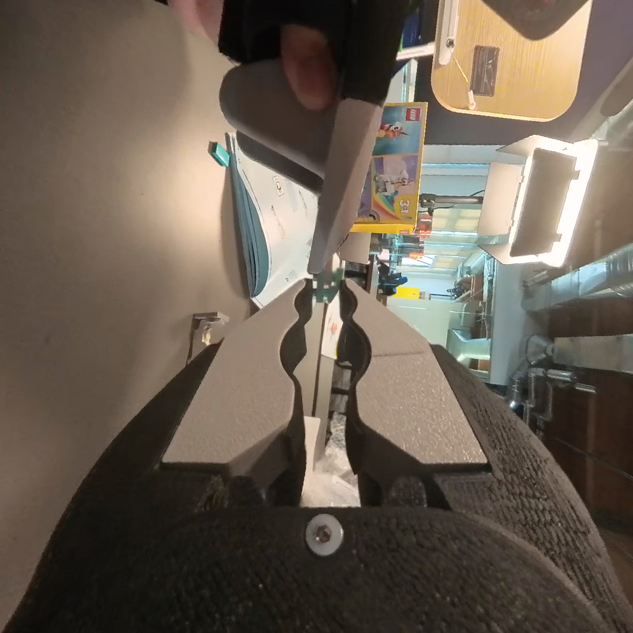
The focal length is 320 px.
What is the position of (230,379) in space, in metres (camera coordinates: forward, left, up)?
(0.085, 0.022, -0.016)

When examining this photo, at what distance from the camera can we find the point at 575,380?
3418 millimetres

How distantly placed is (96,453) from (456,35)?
2.191ft

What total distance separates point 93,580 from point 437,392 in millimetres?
72

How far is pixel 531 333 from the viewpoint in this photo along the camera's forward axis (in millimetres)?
4709

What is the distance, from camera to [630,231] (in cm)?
316.7

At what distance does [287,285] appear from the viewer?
1.114 feet

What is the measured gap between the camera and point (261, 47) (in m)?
0.114

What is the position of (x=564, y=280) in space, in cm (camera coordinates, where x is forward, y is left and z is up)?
(355.8, -282.9, 40.4)

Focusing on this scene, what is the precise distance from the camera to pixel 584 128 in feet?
6.432

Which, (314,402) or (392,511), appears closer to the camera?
(392,511)

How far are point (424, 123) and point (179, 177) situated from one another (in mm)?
432

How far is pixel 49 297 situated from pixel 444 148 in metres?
5.540

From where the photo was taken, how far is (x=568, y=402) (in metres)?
4.025

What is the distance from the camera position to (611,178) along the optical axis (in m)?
3.331

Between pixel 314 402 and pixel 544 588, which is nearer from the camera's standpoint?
pixel 544 588

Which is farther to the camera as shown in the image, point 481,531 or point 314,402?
point 314,402

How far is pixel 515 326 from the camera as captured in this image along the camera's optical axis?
4764 mm

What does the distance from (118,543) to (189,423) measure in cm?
2.4

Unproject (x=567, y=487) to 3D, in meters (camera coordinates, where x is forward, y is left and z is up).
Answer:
(0.059, -0.047, -0.032)

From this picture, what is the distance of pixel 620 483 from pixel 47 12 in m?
4.915
